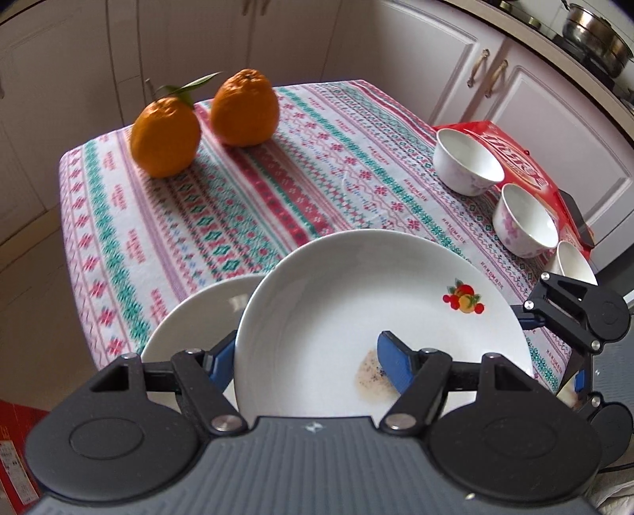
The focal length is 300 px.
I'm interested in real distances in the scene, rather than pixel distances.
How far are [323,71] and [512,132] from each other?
2.733ft

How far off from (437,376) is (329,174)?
0.284 meters

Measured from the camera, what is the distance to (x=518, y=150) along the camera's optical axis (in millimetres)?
570

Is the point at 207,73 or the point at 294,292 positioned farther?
the point at 207,73

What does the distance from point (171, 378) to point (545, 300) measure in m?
0.232

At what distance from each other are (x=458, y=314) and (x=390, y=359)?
80 millimetres

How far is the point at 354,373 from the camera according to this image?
15.5 centimetres

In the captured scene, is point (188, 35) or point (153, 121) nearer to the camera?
point (153, 121)

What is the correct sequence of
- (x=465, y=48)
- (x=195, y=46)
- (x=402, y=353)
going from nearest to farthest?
1. (x=402, y=353)
2. (x=465, y=48)
3. (x=195, y=46)

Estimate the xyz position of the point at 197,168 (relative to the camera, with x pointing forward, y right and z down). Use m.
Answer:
(0.293, -0.127, -0.107)

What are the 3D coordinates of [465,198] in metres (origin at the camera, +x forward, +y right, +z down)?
(0.367, 0.212, -0.095)

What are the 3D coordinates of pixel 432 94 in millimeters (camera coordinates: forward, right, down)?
(794, 388, -562)

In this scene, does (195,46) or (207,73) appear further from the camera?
(207,73)

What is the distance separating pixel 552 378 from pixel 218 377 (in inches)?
14.19

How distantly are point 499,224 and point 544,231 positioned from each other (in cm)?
8.6

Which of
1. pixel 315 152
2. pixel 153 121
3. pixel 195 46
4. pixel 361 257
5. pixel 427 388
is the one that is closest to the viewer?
pixel 427 388

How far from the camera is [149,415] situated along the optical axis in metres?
0.057

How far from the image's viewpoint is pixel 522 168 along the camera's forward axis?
0.517 meters

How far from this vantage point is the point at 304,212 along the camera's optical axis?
28.9 cm

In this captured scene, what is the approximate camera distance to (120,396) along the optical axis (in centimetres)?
6.2

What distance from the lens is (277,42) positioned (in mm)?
833

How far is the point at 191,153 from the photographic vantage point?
10.56 inches

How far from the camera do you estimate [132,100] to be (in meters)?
0.672
